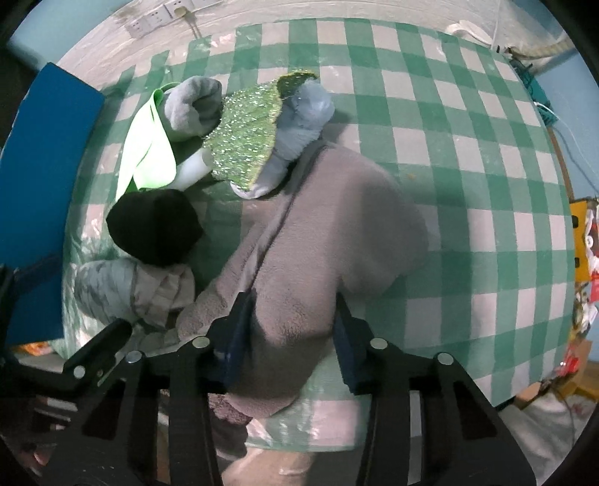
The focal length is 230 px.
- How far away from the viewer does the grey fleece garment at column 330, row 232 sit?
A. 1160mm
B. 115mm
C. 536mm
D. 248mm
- B.
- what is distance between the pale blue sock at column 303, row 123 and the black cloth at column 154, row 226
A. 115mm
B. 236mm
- A.
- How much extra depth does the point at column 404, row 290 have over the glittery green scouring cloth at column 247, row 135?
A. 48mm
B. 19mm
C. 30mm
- C.
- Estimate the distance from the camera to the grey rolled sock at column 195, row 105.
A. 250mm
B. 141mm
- B.
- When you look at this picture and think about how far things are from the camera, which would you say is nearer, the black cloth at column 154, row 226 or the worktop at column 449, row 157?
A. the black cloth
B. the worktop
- A.
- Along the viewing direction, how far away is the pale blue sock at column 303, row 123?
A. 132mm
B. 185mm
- A.
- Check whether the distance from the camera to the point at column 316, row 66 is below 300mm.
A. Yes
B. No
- A.
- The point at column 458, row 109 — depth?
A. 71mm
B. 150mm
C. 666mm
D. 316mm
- B.
